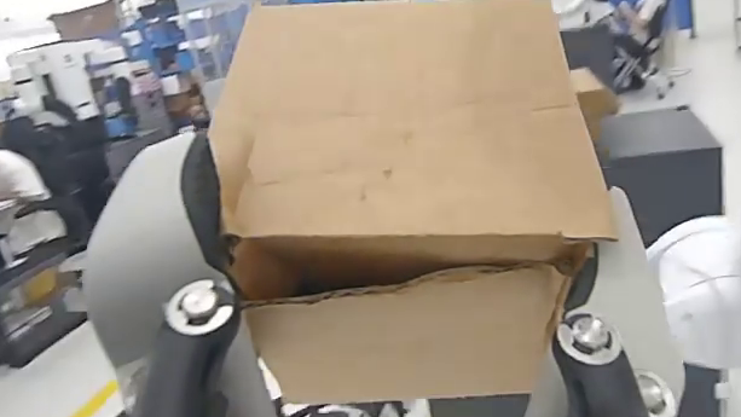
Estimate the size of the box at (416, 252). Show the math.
Actual size ≈ 9.7 cm
Edge pixels: (402, 3), (425, 397)
Size in the image = sqrt((425 - 402)^2 + (397 - 3)^2) = 395 px
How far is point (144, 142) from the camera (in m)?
4.73
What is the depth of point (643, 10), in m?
5.00
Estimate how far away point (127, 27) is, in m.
7.17
